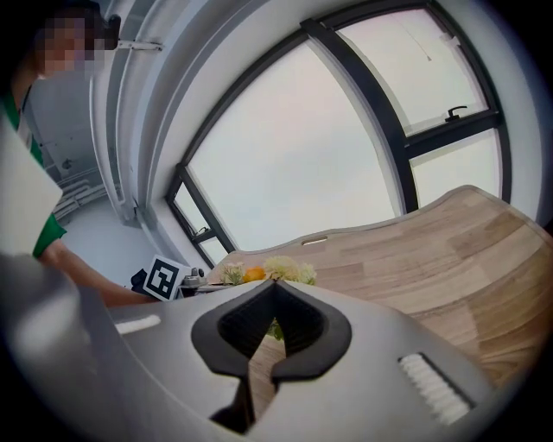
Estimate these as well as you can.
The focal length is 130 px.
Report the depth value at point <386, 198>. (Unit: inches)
That's 26.2 in.
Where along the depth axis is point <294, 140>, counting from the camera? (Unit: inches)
Estimated at 30.1 in.
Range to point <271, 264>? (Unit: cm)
Roughly 21.4 cm.
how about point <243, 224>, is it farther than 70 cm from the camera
Yes
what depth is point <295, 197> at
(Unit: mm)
Looks like 938 mm.
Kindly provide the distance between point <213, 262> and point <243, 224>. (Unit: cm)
128.2 cm
